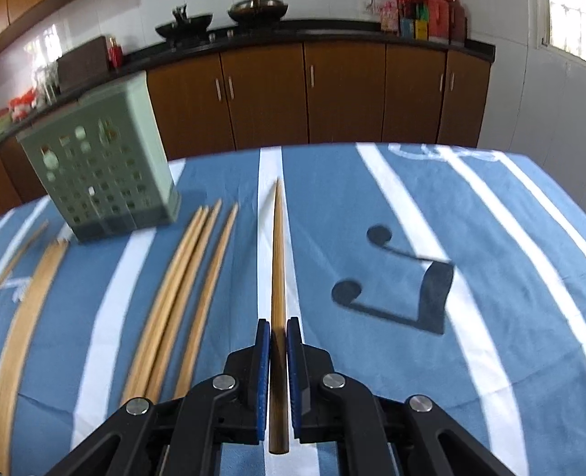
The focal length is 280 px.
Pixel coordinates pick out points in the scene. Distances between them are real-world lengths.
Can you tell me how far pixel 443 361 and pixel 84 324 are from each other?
0.270 meters

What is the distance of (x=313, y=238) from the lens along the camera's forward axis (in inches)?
9.41

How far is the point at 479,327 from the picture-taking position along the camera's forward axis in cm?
16.2

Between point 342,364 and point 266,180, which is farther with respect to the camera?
point 266,180

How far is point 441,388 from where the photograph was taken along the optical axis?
135mm

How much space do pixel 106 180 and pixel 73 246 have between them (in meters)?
0.108

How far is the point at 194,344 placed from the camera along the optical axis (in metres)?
0.162

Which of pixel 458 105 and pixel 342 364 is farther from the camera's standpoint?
pixel 458 105

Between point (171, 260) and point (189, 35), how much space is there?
1477 millimetres

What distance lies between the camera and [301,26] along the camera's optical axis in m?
1.424

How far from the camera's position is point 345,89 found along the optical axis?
1.255 metres

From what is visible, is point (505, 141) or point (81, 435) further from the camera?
point (505, 141)

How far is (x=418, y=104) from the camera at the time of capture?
4.366ft

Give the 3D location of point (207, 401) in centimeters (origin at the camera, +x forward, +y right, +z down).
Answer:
(6.1, -2.2, 4.2)

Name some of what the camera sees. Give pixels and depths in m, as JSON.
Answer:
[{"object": "holder", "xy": [107, 165], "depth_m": 0.205}, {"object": "blue cloth", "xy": [506, 280], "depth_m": 0.191}, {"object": "black musical note", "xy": [435, 298], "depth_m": 0.185}]

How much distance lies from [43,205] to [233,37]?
1.217 meters

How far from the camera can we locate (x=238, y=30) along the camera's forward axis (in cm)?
116.4

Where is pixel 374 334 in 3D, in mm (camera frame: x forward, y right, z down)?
(168, 53, 61)
